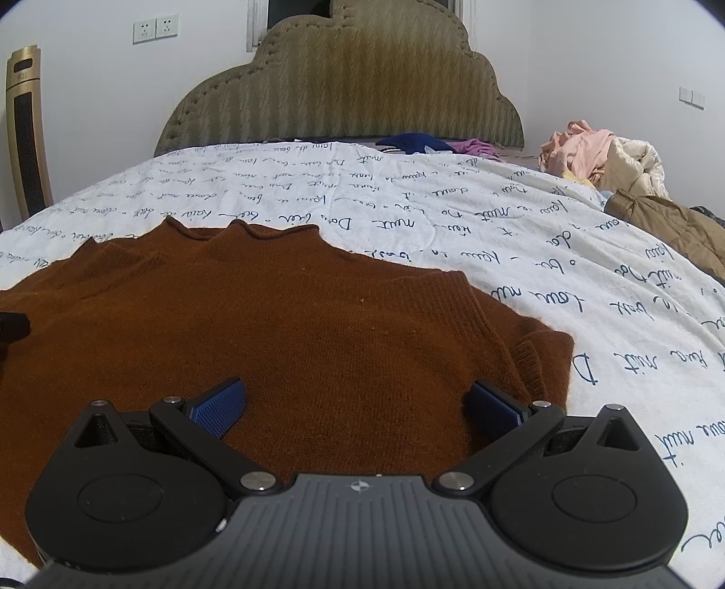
From the viewpoint of this photo, point 534,338 is 171 mm away.
Taking depth into account, point 580,88 and point 346,467 are 2350 mm apart.
Out of point 479,67 and point 436,284, the one further from the camera is point 479,67.
The vector from point 414,320 to point 545,161 has a length of 1135 mm.
Between point 346,467 and point 414,320, the more distant from the lens is point 414,320.
Relative to the camera, point 580,88 sits at a depth of 1422 mm.
